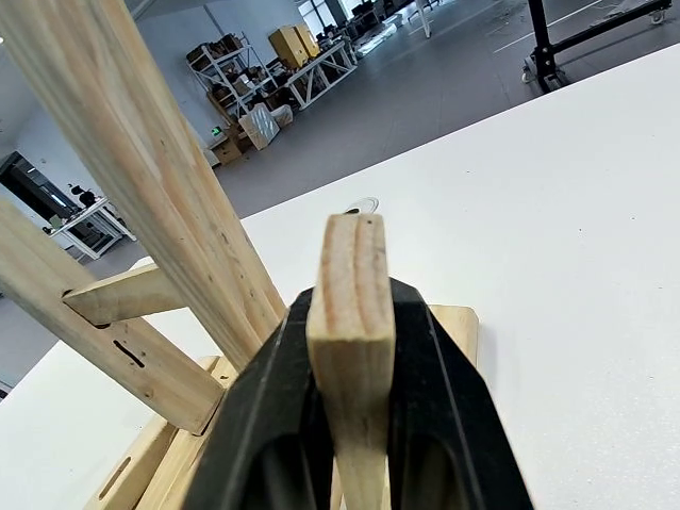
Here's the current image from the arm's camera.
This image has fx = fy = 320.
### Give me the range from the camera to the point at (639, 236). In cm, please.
19.3

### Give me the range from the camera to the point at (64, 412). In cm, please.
43.7

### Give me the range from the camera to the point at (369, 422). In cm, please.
6.4

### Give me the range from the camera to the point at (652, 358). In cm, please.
14.6

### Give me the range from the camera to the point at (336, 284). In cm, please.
6.3

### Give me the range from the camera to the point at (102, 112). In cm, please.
10.4

